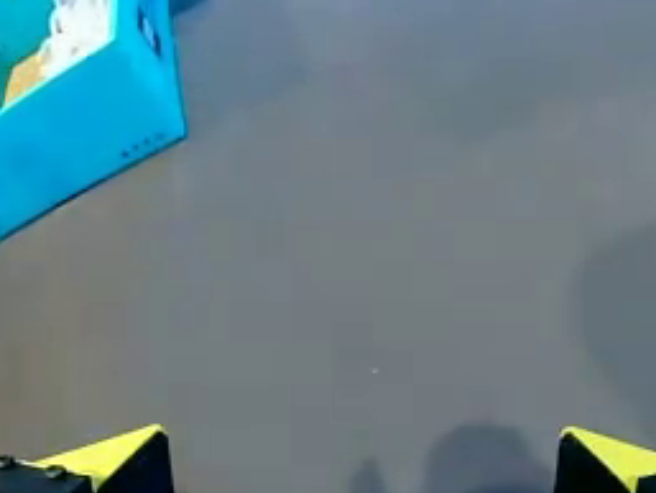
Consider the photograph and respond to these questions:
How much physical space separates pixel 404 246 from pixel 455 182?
0.221ft

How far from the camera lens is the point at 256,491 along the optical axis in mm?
346

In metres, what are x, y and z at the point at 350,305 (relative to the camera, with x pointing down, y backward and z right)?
(0.043, -0.392, 0.017)

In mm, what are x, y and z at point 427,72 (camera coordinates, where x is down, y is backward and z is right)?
(-162, -479, 91)

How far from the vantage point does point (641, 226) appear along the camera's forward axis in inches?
13.83

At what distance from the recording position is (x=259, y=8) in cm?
60.5

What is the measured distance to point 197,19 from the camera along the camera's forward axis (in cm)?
63.5

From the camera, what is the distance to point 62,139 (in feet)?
1.549

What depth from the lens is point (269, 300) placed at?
413 mm

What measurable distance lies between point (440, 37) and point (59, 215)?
17.28 inches

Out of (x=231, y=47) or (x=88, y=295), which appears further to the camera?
(x=231, y=47)

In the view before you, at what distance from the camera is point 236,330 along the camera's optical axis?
0.410 metres

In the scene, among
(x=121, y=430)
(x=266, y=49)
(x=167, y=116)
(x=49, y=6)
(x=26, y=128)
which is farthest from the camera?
(x=49, y=6)

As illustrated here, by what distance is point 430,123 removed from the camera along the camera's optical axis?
1.474 ft

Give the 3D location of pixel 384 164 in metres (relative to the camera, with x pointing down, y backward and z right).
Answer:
(-0.068, -0.443, 0.046)

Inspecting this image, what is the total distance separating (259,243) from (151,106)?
7.00 inches

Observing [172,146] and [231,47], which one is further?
[231,47]

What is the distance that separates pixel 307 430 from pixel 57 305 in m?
0.284

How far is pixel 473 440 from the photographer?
1.056 ft

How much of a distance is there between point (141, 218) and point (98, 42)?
0.708ft

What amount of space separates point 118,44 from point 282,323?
272 mm

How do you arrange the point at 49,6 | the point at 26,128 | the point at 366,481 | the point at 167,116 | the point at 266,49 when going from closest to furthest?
1. the point at 366,481
2. the point at 26,128
3. the point at 167,116
4. the point at 266,49
5. the point at 49,6
